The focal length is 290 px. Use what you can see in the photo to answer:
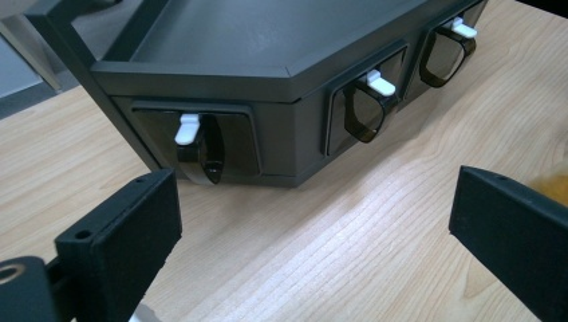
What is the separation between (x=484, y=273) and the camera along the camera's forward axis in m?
0.220

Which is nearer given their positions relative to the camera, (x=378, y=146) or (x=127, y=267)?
(x=127, y=267)

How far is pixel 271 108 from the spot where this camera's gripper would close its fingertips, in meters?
0.066

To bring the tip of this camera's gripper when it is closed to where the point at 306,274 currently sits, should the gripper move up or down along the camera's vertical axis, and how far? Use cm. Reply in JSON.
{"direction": "down", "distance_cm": 7.9}

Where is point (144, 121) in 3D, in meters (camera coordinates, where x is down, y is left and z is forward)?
(-0.025, 0.087, 0.181)

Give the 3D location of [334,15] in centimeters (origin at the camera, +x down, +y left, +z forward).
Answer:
(-10.7, -3.7, 21.2)

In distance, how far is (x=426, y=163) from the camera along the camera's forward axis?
28.1cm

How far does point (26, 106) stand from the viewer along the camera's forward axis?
1.302 metres

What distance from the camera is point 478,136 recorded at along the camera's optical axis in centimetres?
29.9

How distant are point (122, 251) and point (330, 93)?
14.0 cm

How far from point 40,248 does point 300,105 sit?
0.816ft

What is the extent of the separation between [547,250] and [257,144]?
153mm

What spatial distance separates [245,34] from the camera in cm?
20.7

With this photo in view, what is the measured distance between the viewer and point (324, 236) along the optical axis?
24.0 centimetres

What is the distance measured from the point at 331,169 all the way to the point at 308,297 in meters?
0.116

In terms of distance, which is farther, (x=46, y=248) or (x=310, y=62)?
(x=46, y=248)

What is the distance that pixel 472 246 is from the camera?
0.086 m

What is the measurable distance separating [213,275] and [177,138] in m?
0.116

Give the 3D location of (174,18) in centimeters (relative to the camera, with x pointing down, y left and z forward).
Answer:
(-10.8, 8.3, 21.9)

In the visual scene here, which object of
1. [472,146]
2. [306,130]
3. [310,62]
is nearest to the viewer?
[310,62]

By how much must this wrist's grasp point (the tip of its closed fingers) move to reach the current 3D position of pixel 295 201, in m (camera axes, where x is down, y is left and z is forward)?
(0.028, -0.001, 0.146)

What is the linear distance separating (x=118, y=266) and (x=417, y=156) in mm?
280

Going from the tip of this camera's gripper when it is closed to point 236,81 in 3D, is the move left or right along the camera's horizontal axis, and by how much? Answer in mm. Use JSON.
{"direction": "left", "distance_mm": 34}

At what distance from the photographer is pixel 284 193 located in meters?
0.264

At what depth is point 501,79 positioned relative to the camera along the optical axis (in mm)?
348

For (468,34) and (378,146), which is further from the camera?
(378,146)

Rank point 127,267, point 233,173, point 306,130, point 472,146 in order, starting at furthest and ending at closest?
point 472,146 → point 233,173 → point 306,130 → point 127,267
